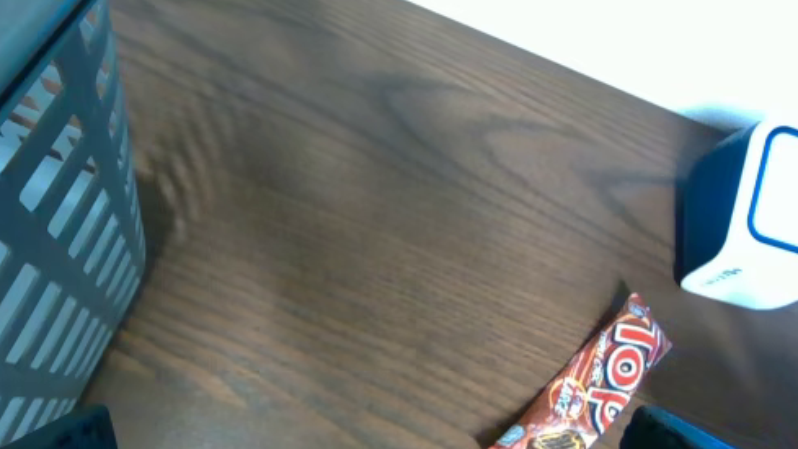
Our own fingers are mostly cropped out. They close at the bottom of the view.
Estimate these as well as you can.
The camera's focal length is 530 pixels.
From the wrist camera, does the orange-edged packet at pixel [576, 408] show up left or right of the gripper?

right

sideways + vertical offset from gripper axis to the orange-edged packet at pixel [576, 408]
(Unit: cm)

right: 13.8 cm, down: 17.5 cm

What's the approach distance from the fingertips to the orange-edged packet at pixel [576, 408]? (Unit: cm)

19.4 cm

